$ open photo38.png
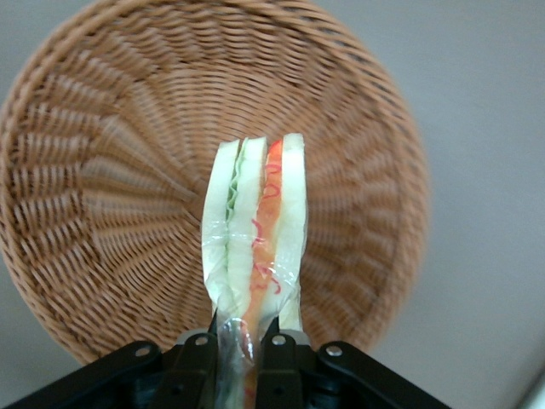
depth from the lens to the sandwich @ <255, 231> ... 5.6 inches
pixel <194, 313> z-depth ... 11.0 inches
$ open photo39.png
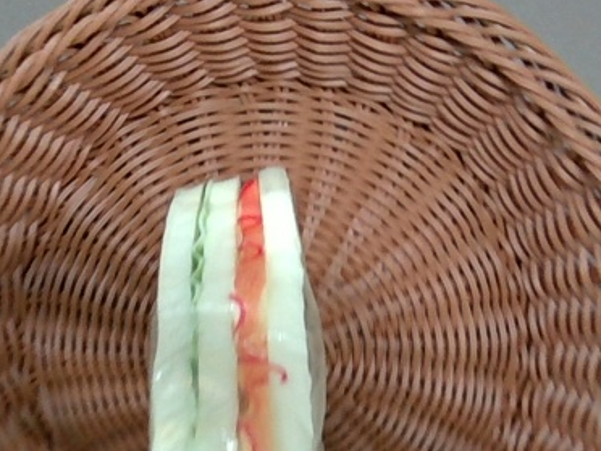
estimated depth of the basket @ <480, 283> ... 10.6 inches
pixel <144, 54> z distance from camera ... 9.4 inches
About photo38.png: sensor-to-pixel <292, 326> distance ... 5.5 inches
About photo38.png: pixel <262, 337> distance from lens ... 4.8 inches
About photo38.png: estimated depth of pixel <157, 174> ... 10.4 inches
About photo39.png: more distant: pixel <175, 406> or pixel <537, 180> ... Pixel <537, 180>
